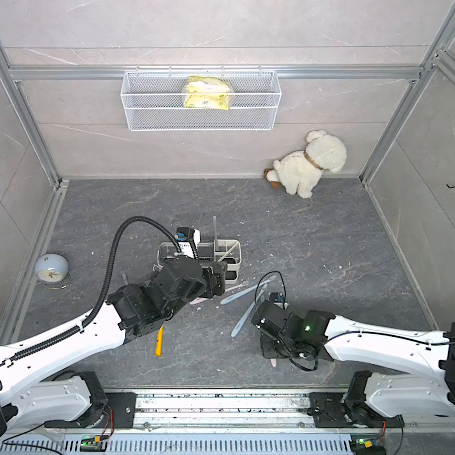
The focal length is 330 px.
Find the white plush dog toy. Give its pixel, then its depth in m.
(300, 172), 1.113 m
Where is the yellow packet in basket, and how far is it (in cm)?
(203, 91), 89.1 cm
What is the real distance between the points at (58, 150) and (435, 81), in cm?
120.6
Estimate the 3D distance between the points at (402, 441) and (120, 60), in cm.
114.8
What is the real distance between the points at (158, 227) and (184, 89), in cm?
44.6
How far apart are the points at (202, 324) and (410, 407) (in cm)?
47.8
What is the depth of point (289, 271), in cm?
98.4
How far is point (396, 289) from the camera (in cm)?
95.3
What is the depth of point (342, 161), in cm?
107.1
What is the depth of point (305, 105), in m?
1.036
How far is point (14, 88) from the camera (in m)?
0.955
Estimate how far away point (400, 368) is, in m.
0.500
